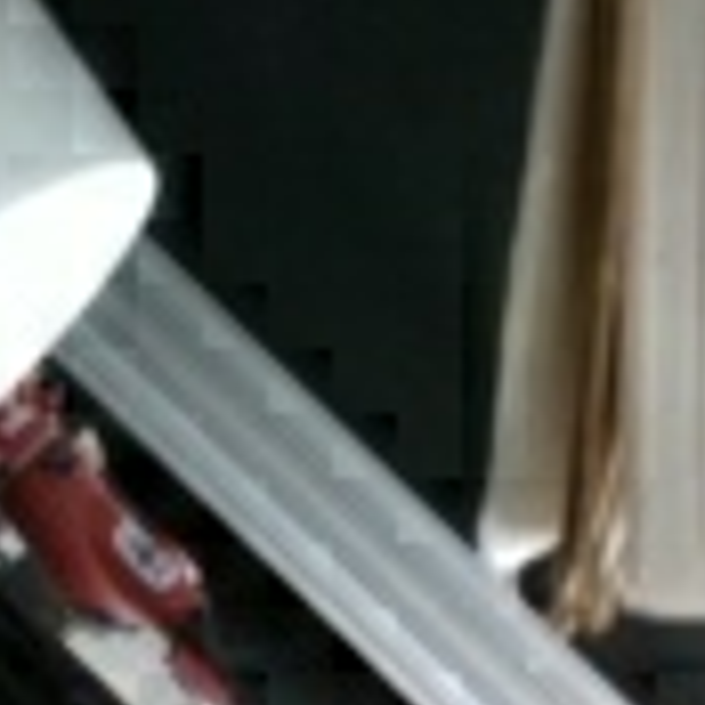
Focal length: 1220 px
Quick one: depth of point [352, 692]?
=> Its depth is about 68.8 centimetres.
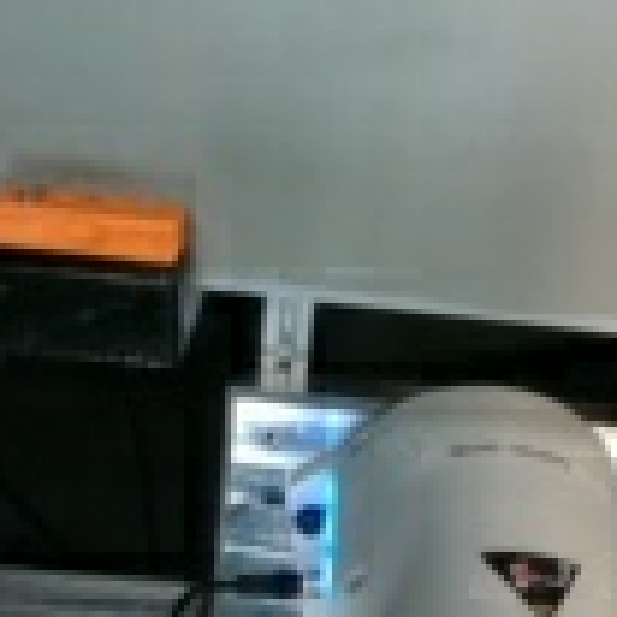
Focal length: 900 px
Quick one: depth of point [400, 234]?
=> Its depth is about 28.2 centimetres.
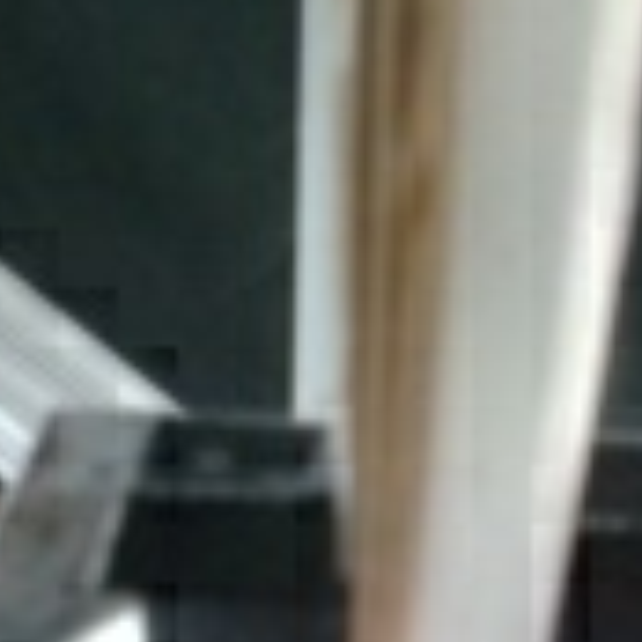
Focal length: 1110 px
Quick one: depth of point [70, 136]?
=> Its depth is about 55.5 centimetres.
